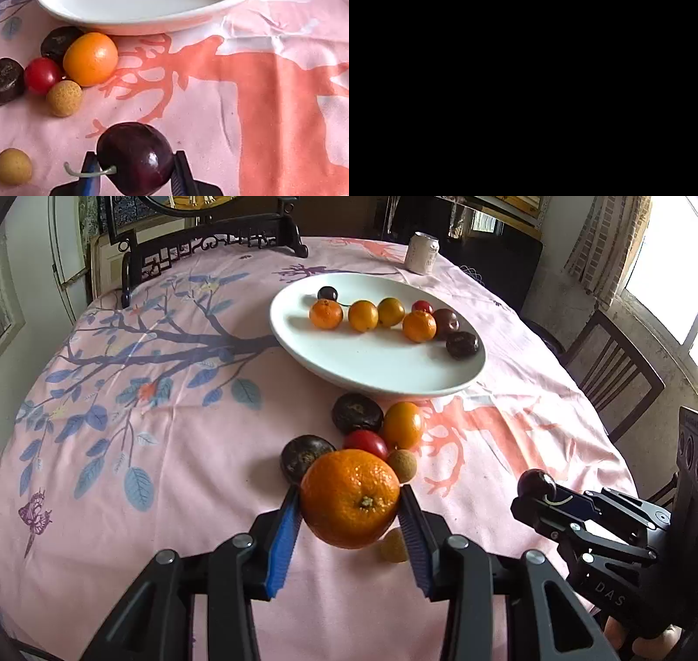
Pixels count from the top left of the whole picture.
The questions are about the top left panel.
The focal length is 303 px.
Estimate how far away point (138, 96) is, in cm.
20.6
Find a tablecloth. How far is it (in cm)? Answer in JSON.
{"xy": [338, 10], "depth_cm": 21.5}
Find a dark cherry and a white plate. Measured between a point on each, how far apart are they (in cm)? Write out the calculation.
Dark cherry: pixel (135, 160), depth: about 10.4 cm
White plate: pixel (93, 0), depth: about 28.5 cm
Difference across the image: about 11.7 cm
Depth difference = 28.5 - 10.4 = 18.1 cm
Distance = sqrt(difference across the image^2 + depth difference^2) = sqrt(11.7^2 + 18.1^2) = 21.6 cm
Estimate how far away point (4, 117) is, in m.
0.219
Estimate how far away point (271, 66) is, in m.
0.195
